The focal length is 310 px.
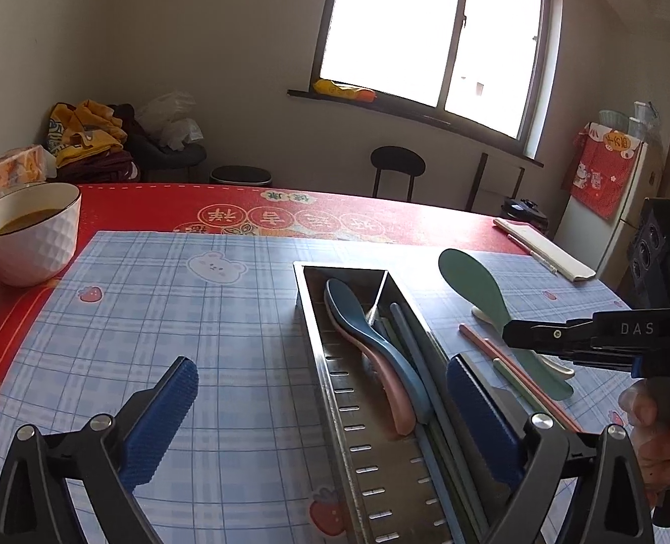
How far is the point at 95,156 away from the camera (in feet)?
1.739

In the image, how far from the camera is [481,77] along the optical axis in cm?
136.0

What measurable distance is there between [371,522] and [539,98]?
7.202 ft

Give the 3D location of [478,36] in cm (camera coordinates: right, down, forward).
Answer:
(81.9, -129.3, 121.2)

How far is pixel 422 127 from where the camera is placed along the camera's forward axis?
1298mm

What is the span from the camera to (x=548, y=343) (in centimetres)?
15.7

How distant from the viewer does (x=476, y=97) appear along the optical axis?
1418 mm

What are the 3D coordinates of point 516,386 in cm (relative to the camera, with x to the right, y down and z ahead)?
(17.0, 10.7, 24.0)

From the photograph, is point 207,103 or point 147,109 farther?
point 207,103

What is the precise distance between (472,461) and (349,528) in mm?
86

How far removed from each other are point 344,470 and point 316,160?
1.265m

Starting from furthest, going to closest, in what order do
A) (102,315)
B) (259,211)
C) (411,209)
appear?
(411,209), (259,211), (102,315)

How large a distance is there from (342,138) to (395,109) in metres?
0.279

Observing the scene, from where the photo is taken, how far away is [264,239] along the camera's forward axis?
0.388 m

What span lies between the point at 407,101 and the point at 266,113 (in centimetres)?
69.4

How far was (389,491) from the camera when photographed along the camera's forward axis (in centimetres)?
15.1

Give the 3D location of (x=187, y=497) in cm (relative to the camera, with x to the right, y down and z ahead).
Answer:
(-7.8, 12.4, 12.1)

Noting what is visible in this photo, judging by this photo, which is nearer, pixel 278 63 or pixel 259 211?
pixel 259 211

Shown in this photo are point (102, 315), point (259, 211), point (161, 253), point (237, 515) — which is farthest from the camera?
point (259, 211)

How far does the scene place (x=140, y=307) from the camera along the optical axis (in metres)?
0.236

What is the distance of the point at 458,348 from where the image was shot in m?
0.279

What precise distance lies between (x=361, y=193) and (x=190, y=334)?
1.252m
